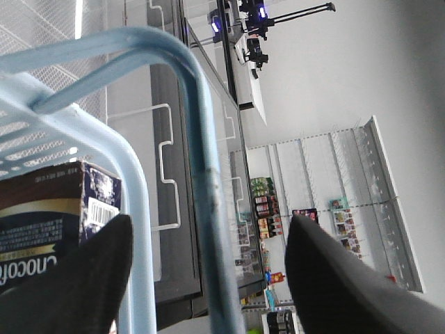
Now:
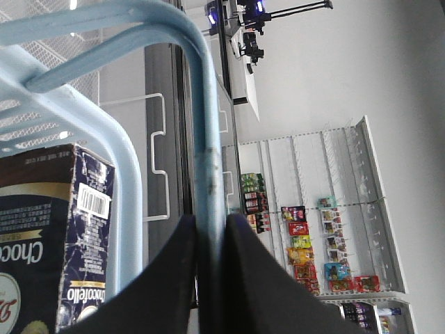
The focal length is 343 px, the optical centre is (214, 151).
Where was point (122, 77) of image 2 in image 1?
[128, 89]
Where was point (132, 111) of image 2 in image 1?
[139, 122]
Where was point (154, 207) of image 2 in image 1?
[164, 216]
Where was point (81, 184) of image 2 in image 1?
[90, 198]
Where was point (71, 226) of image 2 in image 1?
[83, 239]
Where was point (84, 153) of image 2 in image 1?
[92, 169]
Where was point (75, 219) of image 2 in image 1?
[86, 232]
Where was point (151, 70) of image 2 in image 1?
[156, 81]
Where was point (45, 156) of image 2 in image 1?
[54, 173]
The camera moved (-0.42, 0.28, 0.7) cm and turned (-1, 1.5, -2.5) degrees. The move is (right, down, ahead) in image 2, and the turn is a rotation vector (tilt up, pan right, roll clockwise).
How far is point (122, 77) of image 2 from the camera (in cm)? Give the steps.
In image 1: (128, 89)
Lens distortion: small
Corrected for the turn = (128, 89) rotated by (1, -1.5, 2.5) degrees = (121, 78)
Disparity in x = 121 - 122 = -1 px, too small to triangulate
Depth by eye ≈ 96.7 cm
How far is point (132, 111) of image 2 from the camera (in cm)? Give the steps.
In image 1: (139, 122)
Lens distortion: small
Corrected for the turn = (139, 122) rotated by (1, -1.5, 2.5) degrees = (131, 112)
Disparity in x = 131 - 132 = -1 px, too small to triangulate
Depth by eye ≈ 92.6 cm
